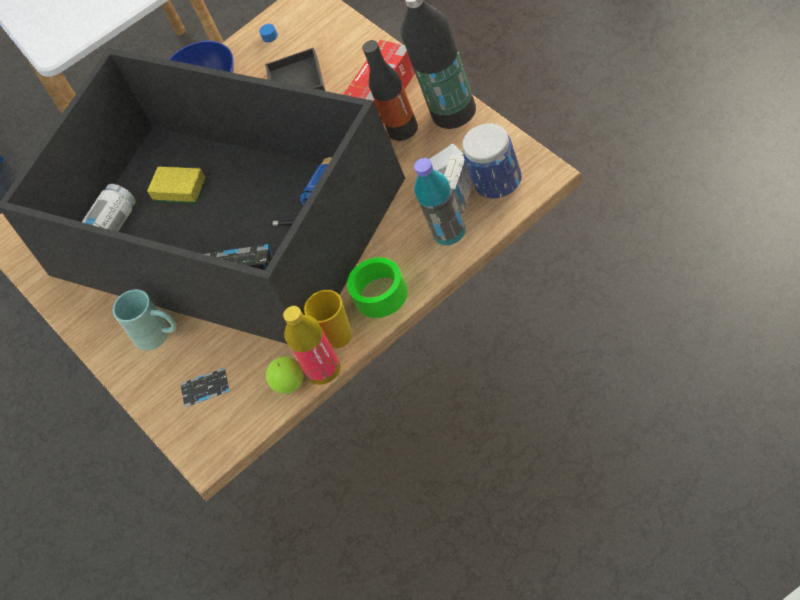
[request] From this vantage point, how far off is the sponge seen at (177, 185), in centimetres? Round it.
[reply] Approximately 309 cm.
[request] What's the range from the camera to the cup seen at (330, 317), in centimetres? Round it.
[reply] The camera is 282 cm from the cup seen at (330, 317).
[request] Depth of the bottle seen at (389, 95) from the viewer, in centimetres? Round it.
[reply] 296 cm, roughly.
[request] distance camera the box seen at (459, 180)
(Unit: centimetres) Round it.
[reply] 288 cm or so.
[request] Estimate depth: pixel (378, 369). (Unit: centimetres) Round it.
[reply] Depth: 355 cm.
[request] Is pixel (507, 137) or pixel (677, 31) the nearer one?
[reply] Pixel (507, 137), it seems.
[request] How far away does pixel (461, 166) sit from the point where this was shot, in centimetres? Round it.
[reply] Pixel (461, 166) sits about 289 cm away.
